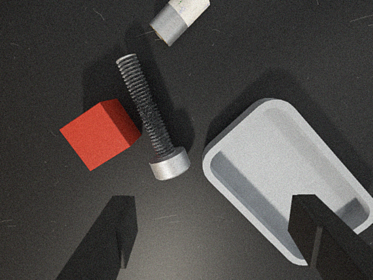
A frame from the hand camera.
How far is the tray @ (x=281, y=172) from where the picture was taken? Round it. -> 25 centimeters.
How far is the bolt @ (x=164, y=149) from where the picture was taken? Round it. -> 22 centimeters.
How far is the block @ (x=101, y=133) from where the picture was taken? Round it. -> 20 centimeters.
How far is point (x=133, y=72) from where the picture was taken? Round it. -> 21 centimeters.
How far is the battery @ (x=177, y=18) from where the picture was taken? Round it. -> 19 centimeters.
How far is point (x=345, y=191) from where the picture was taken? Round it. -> 25 centimeters.
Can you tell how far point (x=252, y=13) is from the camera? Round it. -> 21 centimeters.
